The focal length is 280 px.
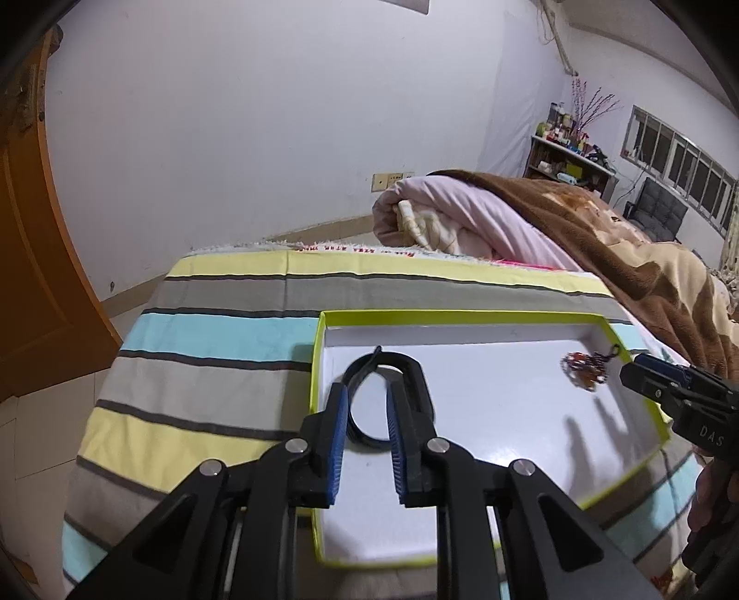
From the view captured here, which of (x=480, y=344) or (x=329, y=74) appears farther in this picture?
(x=329, y=74)

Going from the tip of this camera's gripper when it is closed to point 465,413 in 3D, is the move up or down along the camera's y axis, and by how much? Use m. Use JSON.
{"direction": "down", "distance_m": 0.029}

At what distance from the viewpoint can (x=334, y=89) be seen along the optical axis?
0.835 meters

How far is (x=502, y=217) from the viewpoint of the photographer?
0.460m

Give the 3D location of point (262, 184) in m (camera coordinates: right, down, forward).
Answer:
(-0.401, -0.515, 0.970)

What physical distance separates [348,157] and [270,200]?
0.378m

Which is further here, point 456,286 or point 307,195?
point 307,195

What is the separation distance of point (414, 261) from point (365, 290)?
0.074m

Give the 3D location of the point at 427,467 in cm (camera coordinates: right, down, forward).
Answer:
(1.8, 4.3, 7.3)

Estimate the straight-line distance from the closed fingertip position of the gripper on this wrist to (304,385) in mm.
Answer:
65

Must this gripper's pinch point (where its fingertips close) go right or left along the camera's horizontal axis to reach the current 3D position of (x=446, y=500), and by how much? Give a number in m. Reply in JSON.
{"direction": "right", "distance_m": 0.020}

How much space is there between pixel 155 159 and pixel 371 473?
3.537 ft

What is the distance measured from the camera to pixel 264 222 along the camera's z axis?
108.1 cm

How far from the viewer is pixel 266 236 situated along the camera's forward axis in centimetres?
112.6

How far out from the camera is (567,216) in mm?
525

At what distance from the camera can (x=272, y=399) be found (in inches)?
6.73

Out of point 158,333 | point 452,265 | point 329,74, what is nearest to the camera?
point 158,333

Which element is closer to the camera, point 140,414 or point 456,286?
point 140,414

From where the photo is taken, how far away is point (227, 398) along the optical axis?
166 mm

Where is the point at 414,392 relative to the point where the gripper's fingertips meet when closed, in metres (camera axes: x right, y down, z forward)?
(0.029, 0.011, 0.035)

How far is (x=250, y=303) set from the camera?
0.232 metres

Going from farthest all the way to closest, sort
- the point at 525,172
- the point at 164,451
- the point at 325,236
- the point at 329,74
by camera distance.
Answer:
the point at 525,172 > the point at 325,236 > the point at 329,74 > the point at 164,451

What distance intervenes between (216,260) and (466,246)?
0.430 m

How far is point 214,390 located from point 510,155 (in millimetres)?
2213

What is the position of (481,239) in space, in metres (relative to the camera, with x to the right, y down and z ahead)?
(0.219, -0.147, 0.492)

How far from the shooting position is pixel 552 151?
1.642 m

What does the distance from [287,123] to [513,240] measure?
0.900 metres
